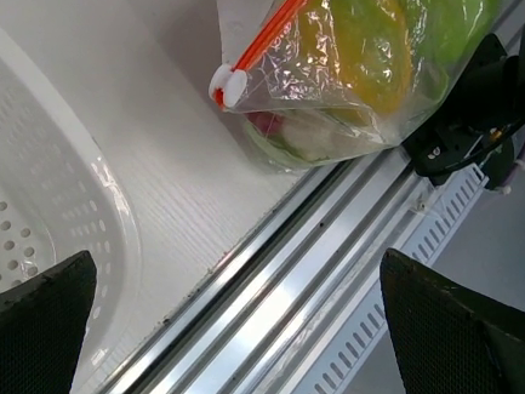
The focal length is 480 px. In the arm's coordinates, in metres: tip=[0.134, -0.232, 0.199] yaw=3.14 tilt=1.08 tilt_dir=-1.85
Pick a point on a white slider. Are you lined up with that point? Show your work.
White slider: at (234, 87)
Spot straight below the gripper: (144, 264)
Offset right in the picture ≈ 0.020 m
Offset up in the picture ≈ 0.074 m
Picture right, in the arm's axes = (cos(yaw), sin(yaw)) = (cos(3.14), sin(3.14)) = (-1.000, 0.002)
Picture up, in the arm's axes = (-sin(yaw), cos(yaw)) = (-0.002, -1.000)
Move = offset right × picture right + offset up × picture up = 0.020 × (-1.000, 0.002) + 0.074 × (-0.002, -1.000) = (-0.020, -0.074) m
New position = tip + move = (0.134, -0.232) + (-0.020, -0.074) = (0.114, -0.306) m
Distance to move = √((-0.020)² + (-0.074)²) = 0.077 m
Lined up (within 0.02 m)? 0.077 ≥ 0.02, so no
